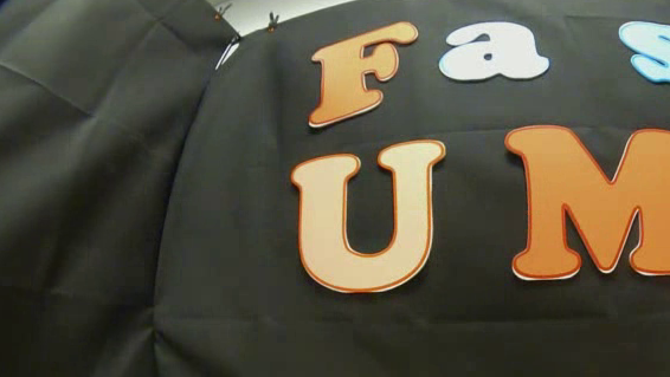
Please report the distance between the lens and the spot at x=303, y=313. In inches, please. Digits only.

29.5

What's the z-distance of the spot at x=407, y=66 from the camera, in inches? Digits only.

34.9

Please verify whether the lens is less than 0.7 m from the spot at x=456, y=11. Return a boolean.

false

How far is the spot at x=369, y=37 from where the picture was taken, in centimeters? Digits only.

99.1

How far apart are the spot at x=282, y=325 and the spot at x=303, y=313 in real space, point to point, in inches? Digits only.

2.4

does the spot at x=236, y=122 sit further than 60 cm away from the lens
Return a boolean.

true

